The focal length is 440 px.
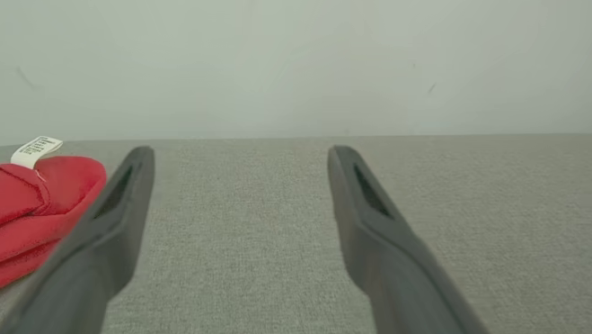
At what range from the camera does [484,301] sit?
280 mm

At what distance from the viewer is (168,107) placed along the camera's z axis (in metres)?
0.590

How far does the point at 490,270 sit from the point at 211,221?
0.186 meters

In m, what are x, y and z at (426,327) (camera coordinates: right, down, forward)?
(0.019, 0.023, 0.070)

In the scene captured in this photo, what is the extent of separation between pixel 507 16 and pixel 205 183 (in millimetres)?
481

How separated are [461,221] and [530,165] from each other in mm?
145

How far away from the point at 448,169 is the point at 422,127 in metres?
0.259

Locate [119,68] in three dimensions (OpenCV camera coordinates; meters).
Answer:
(-0.235, -0.130, 0.552)

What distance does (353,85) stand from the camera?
2.032ft

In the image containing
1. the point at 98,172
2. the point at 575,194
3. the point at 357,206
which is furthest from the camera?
the point at 575,194

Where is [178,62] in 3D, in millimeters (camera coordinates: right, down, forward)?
(-157, -139, 562)

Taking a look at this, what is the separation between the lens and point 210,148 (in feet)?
1.422

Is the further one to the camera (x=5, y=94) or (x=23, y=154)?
(x=5, y=94)

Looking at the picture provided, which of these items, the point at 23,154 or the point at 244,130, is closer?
the point at 23,154

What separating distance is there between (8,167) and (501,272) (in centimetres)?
33.3

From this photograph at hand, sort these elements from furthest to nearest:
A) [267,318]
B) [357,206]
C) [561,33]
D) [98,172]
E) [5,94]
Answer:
[561,33], [5,94], [98,172], [267,318], [357,206]

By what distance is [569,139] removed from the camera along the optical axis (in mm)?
513

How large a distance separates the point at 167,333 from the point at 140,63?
410 millimetres

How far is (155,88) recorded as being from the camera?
1.883ft

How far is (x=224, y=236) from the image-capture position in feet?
1.010

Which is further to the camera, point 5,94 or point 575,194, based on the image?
point 5,94

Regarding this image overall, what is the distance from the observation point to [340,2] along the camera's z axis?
0.560m

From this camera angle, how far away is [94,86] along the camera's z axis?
1.832ft
